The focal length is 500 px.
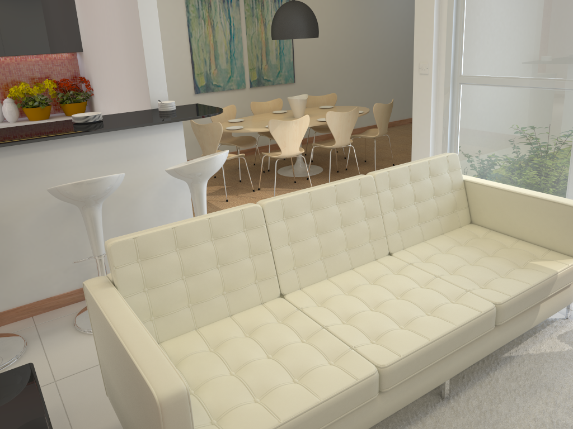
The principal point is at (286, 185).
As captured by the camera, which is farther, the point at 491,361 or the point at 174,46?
the point at 174,46

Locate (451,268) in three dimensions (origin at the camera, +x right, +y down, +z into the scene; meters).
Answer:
(0.93, 0.47, 2.80)

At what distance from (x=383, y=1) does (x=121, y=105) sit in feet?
18.1

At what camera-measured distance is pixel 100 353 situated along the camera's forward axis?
2.21 meters

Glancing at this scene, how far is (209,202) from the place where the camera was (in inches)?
219

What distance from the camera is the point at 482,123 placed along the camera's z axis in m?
4.91

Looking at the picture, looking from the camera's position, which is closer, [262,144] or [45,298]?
[45,298]

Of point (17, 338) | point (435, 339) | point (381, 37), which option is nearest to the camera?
point (435, 339)

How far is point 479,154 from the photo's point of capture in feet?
16.4

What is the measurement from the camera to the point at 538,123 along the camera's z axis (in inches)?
175

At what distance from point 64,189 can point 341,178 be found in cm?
391

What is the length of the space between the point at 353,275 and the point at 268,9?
18.3 feet

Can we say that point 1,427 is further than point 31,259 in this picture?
No

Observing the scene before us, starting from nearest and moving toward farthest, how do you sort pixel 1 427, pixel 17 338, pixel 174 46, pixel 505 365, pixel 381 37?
1. pixel 1 427
2. pixel 505 365
3. pixel 17 338
4. pixel 174 46
5. pixel 381 37

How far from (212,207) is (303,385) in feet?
11.9

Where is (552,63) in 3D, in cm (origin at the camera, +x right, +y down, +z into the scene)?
(227, -104, 423)

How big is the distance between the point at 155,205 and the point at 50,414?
1606mm

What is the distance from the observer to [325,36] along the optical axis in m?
8.06

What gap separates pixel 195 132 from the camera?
18.4 ft

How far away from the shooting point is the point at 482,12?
467 centimetres

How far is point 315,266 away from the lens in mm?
2699

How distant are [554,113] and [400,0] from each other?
17.2 ft

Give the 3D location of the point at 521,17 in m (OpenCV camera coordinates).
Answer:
(2.07, -1.48, 4.37)
